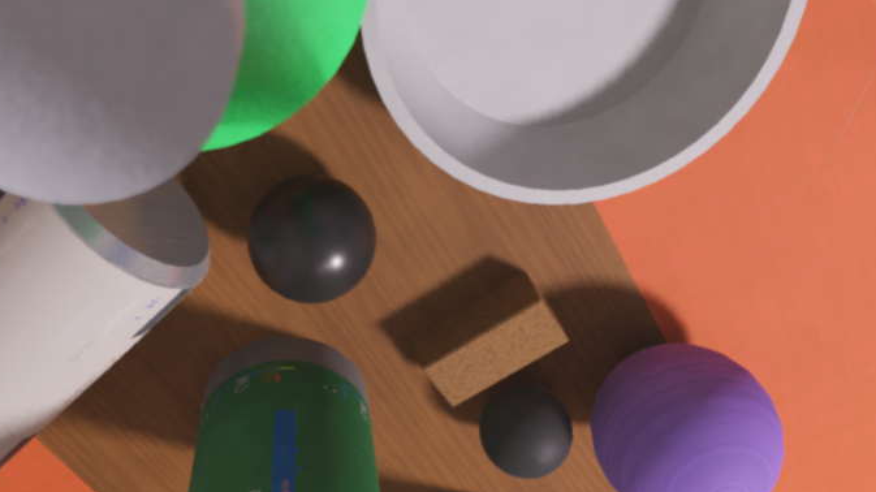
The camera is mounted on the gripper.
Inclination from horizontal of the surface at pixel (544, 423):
50°
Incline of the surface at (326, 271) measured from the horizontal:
10°
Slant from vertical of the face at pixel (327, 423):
0°
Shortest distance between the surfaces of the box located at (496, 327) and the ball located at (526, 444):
1.1 cm
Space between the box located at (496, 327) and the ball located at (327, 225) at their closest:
4.7 cm
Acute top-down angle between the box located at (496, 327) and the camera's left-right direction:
31°
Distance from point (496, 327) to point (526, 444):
4.7 cm
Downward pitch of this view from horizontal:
60°
